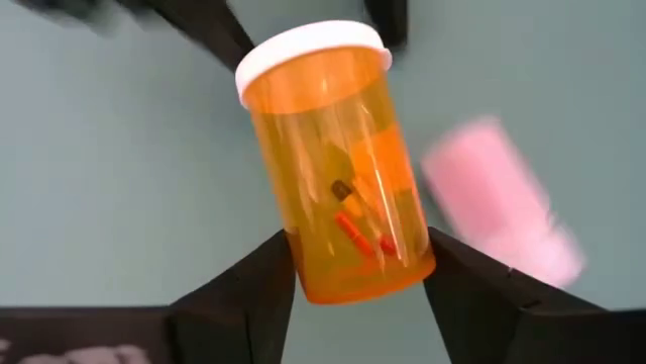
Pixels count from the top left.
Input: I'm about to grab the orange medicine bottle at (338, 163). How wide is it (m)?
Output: about 0.038m
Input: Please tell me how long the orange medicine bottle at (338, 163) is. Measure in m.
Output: about 0.062m
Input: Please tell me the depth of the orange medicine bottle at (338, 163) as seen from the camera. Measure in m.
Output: about 0.081m
